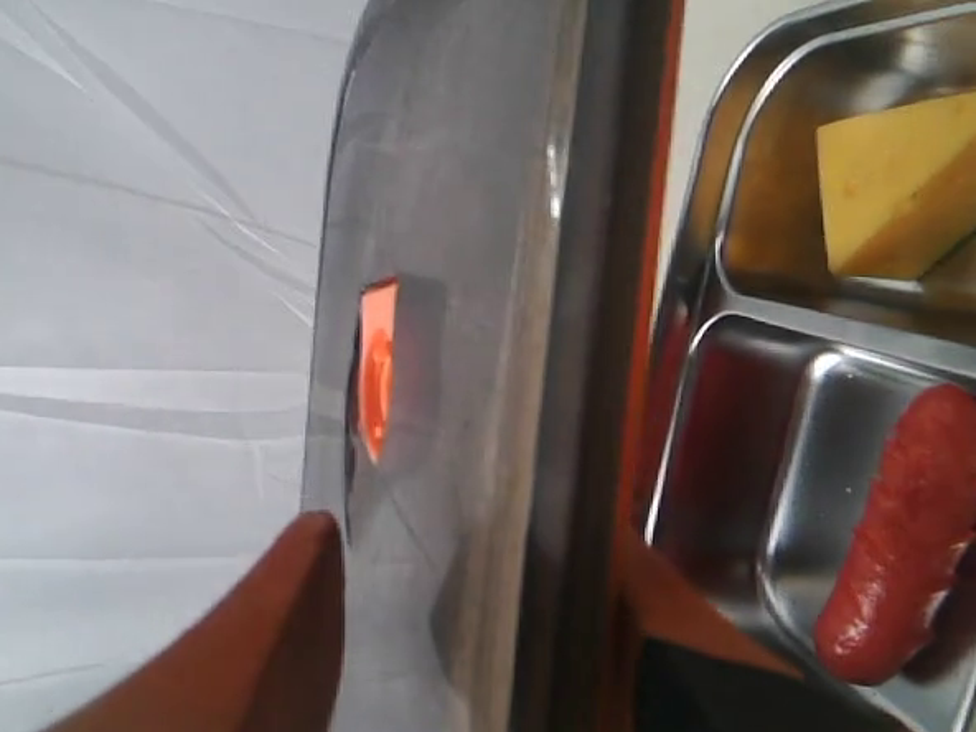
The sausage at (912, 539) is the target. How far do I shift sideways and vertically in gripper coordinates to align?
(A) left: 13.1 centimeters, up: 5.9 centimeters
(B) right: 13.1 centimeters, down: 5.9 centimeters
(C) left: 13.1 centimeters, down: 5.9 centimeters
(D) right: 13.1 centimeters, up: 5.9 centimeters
B
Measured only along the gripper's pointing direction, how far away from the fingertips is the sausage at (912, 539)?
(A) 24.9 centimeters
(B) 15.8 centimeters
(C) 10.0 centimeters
C
